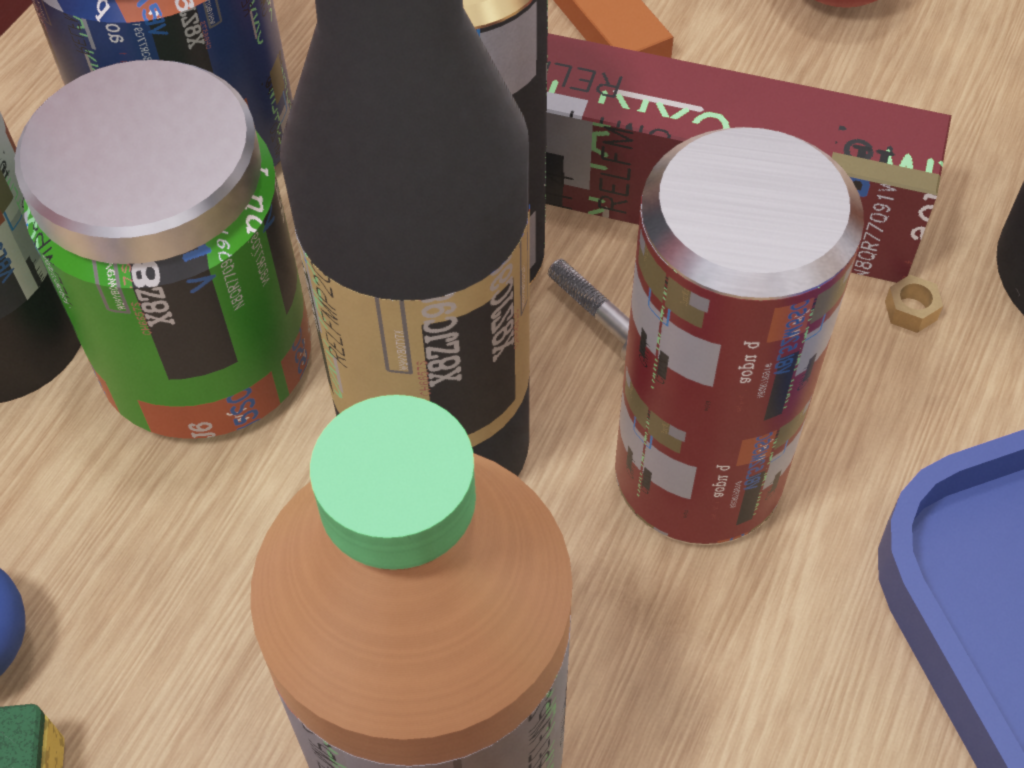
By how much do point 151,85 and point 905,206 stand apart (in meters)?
0.237

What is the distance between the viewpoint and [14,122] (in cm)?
53.3

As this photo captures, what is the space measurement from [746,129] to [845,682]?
0.166m

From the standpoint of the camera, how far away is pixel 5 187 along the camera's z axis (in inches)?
16.05

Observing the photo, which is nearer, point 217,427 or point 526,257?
point 526,257

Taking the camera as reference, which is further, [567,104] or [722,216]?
[567,104]

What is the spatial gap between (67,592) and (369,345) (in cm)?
13.8

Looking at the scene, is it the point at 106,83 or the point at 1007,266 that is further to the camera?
the point at 1007,266

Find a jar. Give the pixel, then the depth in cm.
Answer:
(167,245), 37.5 cm

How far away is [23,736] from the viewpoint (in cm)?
37.5

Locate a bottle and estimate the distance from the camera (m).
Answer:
(415, 601), 0.268 m

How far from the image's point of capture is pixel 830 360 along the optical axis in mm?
469

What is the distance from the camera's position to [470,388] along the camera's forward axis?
0.381 metres

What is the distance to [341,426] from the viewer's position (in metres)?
0.262

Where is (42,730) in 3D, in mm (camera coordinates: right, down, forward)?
(-127, 93, 380)

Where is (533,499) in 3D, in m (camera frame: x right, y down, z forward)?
(0.005, 0.025, 0.306)

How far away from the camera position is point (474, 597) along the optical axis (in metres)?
0.274

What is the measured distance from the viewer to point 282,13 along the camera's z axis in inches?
22.20

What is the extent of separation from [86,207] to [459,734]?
0.178 m
